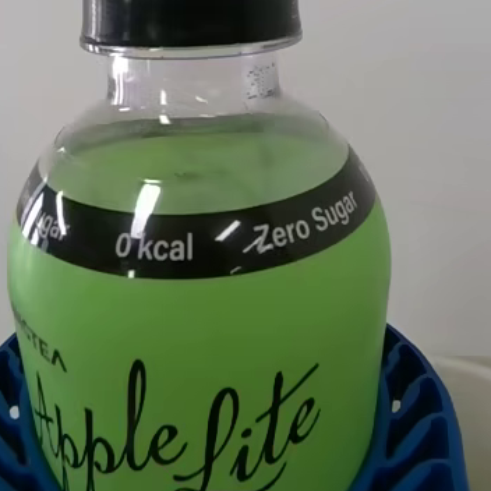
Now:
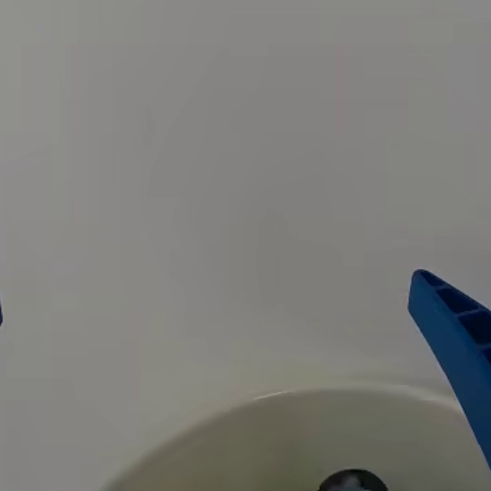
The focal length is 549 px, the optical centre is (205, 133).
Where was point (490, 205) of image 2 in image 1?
out of view
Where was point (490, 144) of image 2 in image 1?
out of view
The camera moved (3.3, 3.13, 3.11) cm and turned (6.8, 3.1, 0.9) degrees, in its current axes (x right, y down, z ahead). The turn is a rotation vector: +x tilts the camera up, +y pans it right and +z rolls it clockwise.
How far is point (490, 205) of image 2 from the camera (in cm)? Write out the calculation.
In image 1: out of view, so can't triangulate
Depth by eye ≈ 19.7 cm
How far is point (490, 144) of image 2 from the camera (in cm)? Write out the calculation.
In image 1: out of view, so can't triangulate
Depth by eye ≈ 19.1 cm
